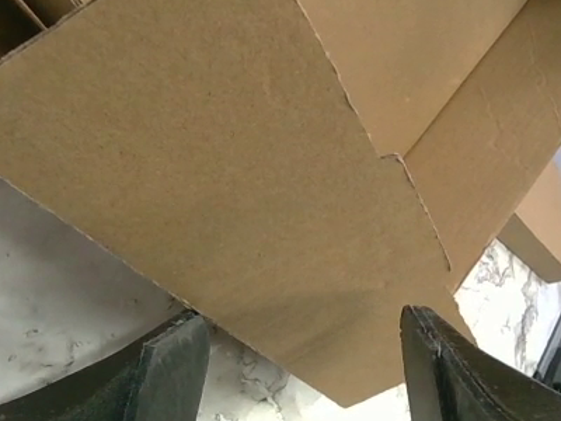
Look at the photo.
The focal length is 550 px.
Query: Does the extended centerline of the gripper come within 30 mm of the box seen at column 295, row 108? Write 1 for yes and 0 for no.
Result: 0
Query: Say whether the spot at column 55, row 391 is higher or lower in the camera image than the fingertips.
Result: The spot at column 55, row 391 is lower in the camera image.
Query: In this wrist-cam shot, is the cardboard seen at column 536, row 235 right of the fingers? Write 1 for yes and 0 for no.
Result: 1
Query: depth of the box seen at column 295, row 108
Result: It's about 107 mm away.
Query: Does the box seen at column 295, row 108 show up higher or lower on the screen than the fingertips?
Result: In the frame, the box seen at column 295, row 108 appears higher than the fingertips.
